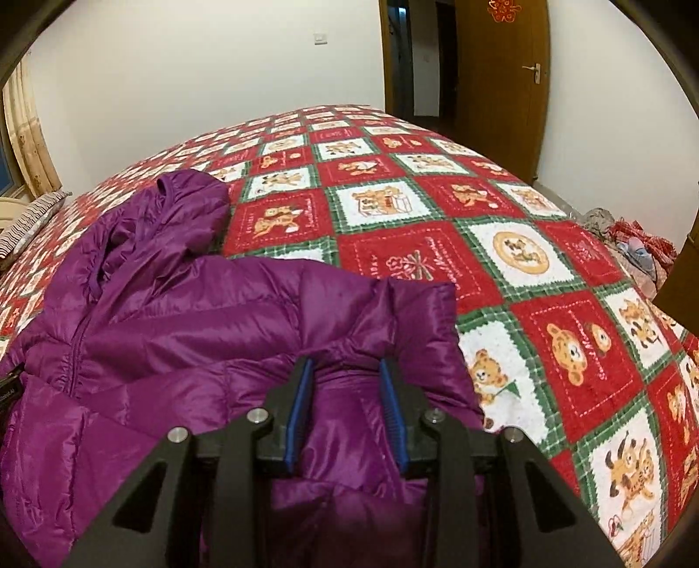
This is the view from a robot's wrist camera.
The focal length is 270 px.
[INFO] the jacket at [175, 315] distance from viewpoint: 12.6 centimetres
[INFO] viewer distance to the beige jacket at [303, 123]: Not in view
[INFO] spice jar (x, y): No spice jar visible
